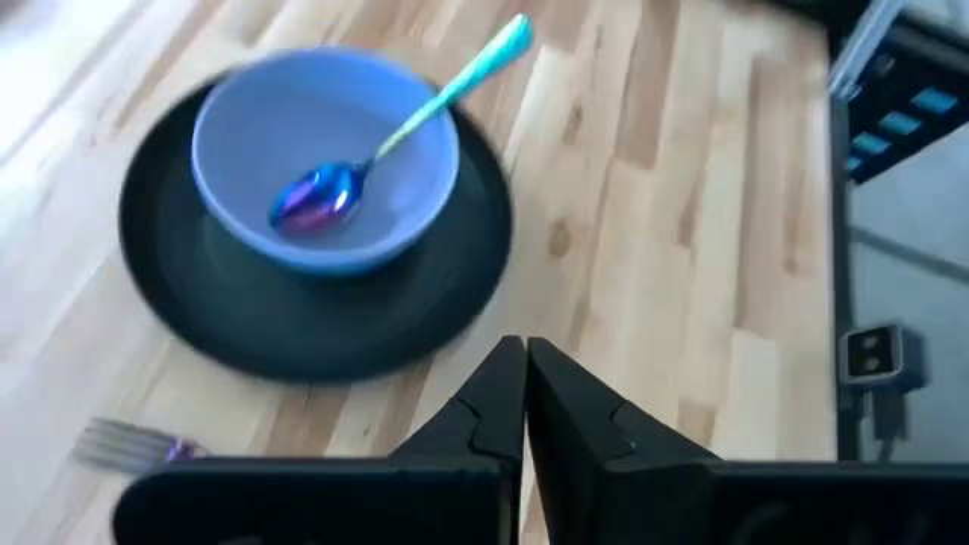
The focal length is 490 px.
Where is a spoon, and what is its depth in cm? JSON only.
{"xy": [318, 202], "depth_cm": 33.6}
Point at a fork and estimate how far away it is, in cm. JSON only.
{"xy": [123, 447], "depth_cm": 27.9}
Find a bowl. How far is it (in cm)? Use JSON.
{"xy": [300, 112], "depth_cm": 33.5}
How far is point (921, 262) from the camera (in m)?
1.737
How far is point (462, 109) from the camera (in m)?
0.424
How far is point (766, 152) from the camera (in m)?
0.487
